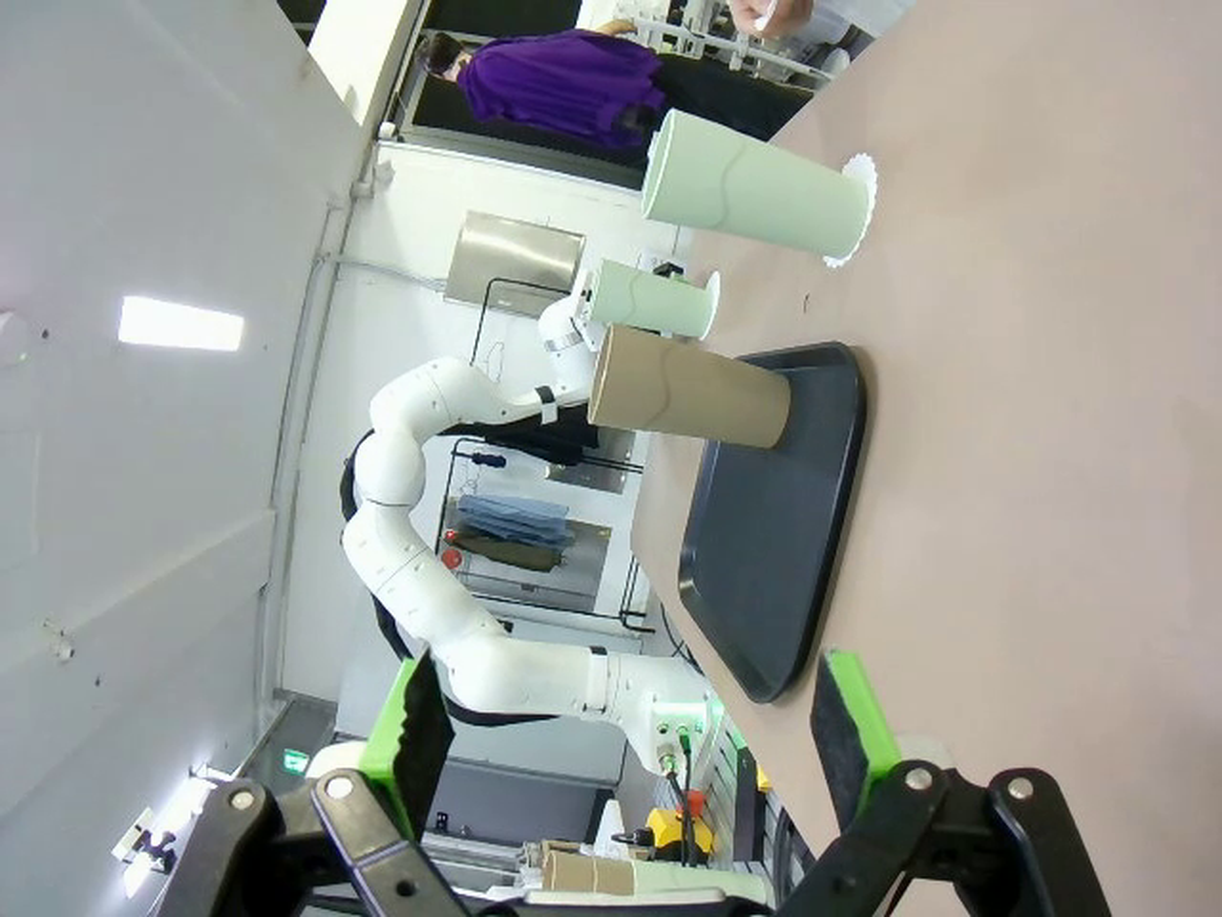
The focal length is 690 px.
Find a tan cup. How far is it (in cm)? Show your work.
Position in the image: (655, 383)
Endpoints: (597, 372), (788, 412)
Span in pixels = √((788 - 597)² + (412 - 372)²) = 195 px
Actual span ≈ 16.1 cm
Distance from the camera = focal length · actual span / span in pixels = 690 · 16.1 / 195 = 57.0 cm
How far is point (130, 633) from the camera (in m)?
2.32
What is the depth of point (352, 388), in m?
4.14
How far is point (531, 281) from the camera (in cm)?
424.5
